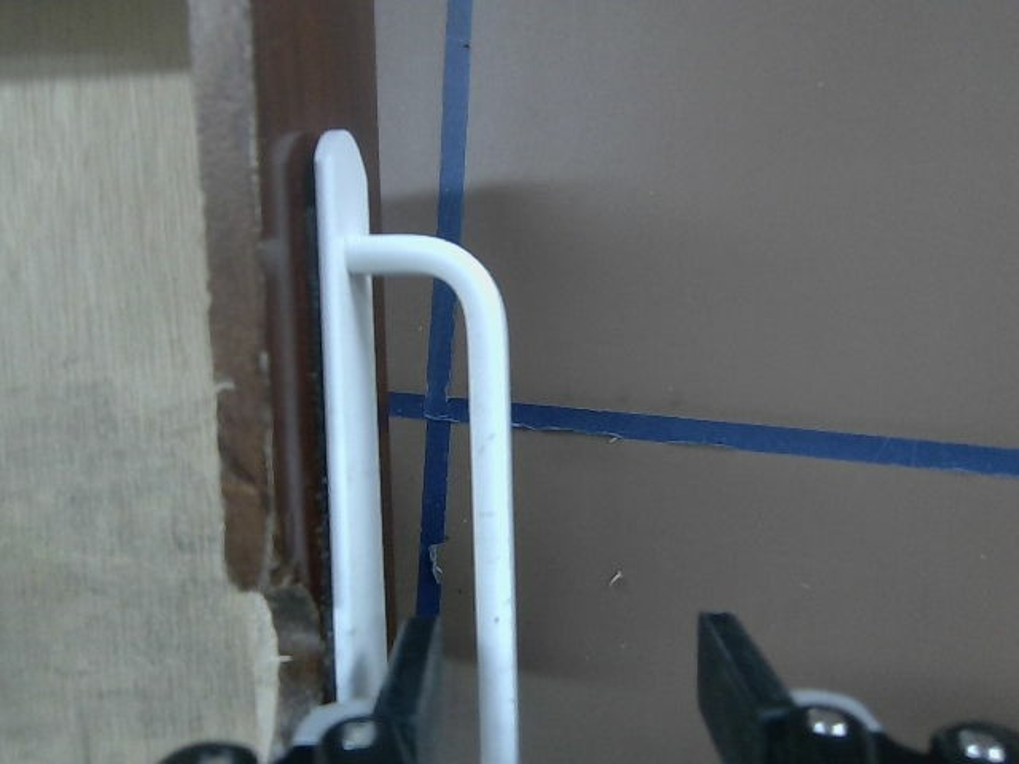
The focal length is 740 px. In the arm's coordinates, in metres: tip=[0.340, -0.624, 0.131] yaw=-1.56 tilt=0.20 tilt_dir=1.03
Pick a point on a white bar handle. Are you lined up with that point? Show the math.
White bar handle: at (352, 255)
Going straight down, the gripper lands at: (603, 534)
Error right in the picture ≈ -0.036 m
Error up in the picture ≈ 0.082 m
Picture right, in the arm's axes = (cos(yaw), sin(yaw)) = (cos(-1.56), sin(-1.56)) = (0.011, -1.000)
Picture up, in the arm's axes = (-sin(yaw), cos(yaw)) = (1.000, 0.011)
Move = error right * picture right + error up * picture up = -0.036 * (0.011, -1.000) + 0.082 * (1.000, 0.011) = (0.082, 0.037) m
Goal = tip + move = (0.340, -0.624) + (0.082, 0.037) = (0.422, -0.587) m
Length of the move = sqrt(0.082^2 + 0.037^2) = 0.090 m
Lined up (within 0.02 m)? 0.090 >= 0.02, so no
